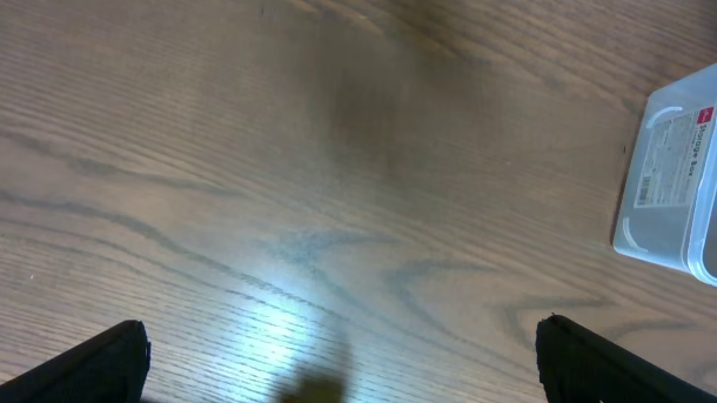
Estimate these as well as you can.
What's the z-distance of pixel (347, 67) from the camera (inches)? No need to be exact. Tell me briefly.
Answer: Close to 14 inches.
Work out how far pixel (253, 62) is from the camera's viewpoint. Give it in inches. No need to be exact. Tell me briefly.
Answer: 14 inches, roughly.
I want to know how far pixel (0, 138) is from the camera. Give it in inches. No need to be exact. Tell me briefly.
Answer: Close to 13 inches.
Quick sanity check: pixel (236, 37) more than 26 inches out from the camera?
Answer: No
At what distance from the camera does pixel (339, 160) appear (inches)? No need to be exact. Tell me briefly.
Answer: 14 inches, roughly.
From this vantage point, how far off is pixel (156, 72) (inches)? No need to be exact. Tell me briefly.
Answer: Around 14 inches.
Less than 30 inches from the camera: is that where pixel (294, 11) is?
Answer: Yes
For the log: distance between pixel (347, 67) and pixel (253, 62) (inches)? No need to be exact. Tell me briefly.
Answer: ~3 inches
